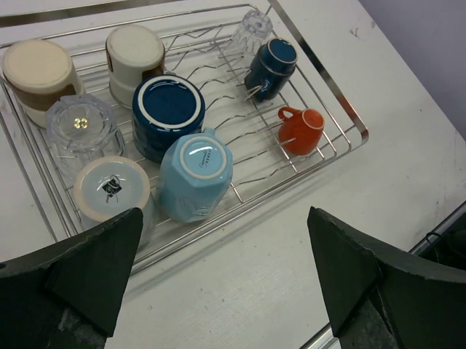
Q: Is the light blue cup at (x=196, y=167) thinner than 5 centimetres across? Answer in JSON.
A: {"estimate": false}
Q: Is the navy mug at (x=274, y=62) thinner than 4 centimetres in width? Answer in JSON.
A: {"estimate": false}
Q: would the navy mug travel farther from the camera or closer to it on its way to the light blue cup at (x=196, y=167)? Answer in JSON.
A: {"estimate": "closer"}
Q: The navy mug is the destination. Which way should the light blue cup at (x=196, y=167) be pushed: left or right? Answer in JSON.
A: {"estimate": "right"}
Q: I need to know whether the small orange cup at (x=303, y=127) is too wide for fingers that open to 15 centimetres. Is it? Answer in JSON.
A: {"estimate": false}
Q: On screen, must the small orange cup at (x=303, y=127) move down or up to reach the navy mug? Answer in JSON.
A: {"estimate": "up"}
